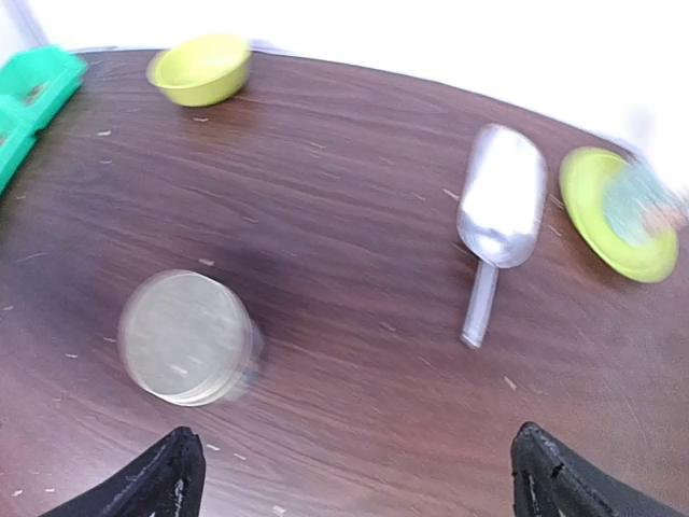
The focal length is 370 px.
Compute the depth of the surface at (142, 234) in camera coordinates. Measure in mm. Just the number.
307

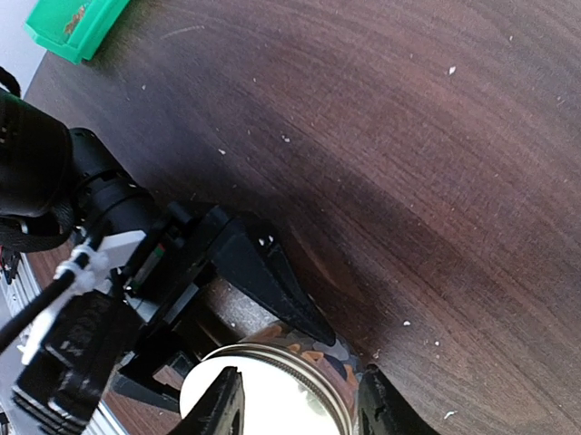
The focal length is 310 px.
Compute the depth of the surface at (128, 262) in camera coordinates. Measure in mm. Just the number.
128

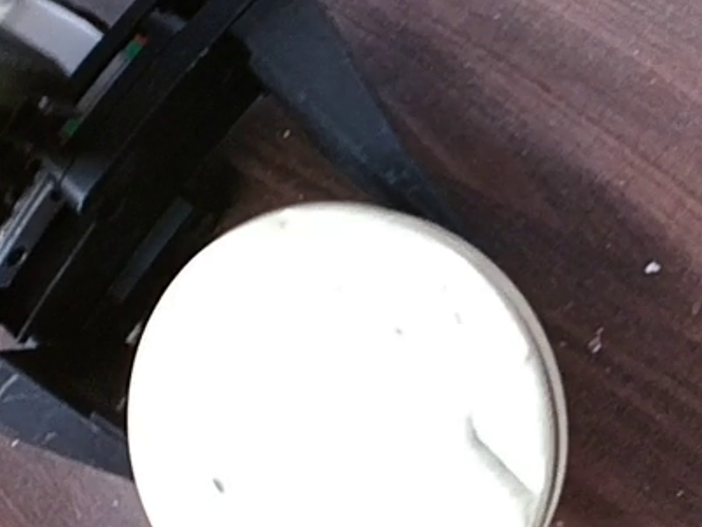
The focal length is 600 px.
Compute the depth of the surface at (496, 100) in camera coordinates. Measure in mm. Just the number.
166

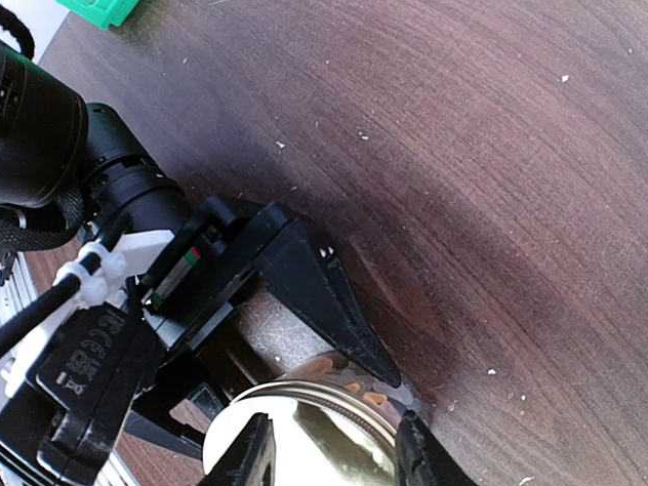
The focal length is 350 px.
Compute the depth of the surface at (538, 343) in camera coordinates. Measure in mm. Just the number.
134

